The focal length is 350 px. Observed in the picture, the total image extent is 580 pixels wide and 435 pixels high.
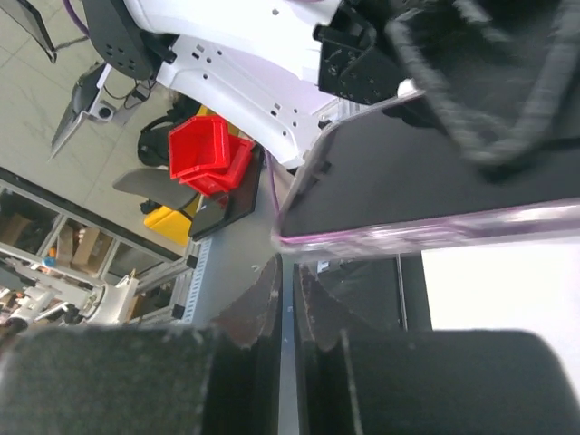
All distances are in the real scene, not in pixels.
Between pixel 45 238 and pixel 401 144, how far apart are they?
105.73 inches

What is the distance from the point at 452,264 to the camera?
0.403 meters

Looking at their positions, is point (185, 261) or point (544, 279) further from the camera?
point (185, 261)

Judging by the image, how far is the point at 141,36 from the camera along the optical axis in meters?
0.333

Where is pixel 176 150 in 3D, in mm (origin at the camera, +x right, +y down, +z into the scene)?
(-279, -173, 857)

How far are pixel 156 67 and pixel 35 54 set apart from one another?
2751mm

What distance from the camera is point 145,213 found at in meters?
2.649

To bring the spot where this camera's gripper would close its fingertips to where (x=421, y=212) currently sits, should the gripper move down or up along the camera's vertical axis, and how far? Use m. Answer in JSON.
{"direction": "up", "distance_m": 0.020}

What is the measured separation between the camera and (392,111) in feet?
0.499

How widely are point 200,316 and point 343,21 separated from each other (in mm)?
616

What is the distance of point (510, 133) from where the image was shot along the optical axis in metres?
0.095

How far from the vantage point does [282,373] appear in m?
0.494

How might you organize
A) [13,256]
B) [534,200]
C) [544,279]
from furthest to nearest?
1. [13,256]
2. [544,279]
3. [534,200]

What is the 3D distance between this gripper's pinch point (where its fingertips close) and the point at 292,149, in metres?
0.294

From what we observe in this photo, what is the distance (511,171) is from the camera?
0.094 meters

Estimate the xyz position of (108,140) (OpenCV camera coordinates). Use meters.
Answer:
(-1.348, -0.598, 2.592)

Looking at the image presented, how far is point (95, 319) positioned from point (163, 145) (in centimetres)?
191.3

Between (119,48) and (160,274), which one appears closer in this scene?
(119,48)

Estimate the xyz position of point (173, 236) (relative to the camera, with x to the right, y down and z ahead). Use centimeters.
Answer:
(-89.0, 10.7, 267.7)

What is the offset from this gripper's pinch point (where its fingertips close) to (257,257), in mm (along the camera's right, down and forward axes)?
(-62, 50, 523)

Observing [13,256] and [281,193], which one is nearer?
[281,193]

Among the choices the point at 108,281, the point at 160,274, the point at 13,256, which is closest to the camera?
the point at 160,274

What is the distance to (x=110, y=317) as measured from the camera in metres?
0.898

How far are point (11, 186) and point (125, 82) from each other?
1.983m

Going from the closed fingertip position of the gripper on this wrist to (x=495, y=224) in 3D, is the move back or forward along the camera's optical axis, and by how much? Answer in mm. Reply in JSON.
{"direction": "back", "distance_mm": 62}

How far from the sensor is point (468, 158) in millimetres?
107
